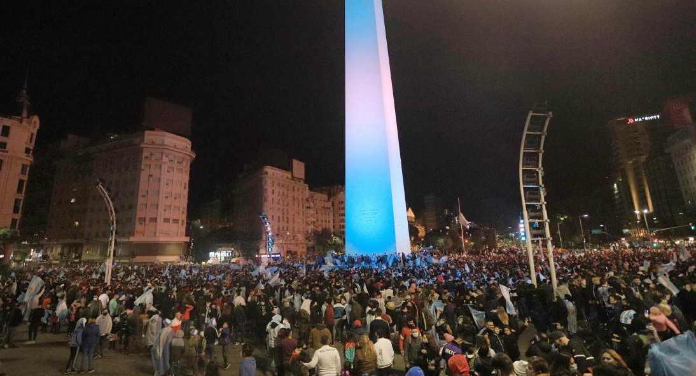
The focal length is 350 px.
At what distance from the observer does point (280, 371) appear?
7.49m

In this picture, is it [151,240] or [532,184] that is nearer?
[532,184]

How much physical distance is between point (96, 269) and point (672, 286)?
148 ft

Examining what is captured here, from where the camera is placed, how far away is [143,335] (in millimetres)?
11055

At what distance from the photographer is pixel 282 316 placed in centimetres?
1079

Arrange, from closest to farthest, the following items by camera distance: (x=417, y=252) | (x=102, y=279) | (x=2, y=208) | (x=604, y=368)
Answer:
(x=604, y=368), (x=102, y=279), (x=417, y=252), (x=2, y=208)

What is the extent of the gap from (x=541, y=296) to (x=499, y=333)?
193 inches

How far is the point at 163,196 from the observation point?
2933 inches

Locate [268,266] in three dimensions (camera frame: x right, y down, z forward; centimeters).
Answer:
(-727, 712, 3225)

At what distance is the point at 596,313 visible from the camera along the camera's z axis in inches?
381

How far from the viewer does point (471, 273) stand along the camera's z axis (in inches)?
756

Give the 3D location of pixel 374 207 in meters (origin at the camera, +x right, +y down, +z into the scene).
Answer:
(2.81, 2.10, 37.66)

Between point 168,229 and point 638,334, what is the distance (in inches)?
3111

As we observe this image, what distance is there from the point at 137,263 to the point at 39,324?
62.3 meters

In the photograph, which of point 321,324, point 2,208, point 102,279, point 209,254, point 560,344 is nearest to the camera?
point 560,344

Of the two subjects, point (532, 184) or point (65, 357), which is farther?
point (532, 184)

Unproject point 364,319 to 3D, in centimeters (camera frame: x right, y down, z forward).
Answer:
(49, 395, 1066)

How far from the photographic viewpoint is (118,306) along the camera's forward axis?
41.6 feet

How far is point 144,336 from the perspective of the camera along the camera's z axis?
10969mm

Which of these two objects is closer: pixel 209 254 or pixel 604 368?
pixel 604 368

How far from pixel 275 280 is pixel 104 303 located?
7.29m

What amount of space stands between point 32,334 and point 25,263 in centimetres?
8017

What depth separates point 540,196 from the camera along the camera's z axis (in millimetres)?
13844
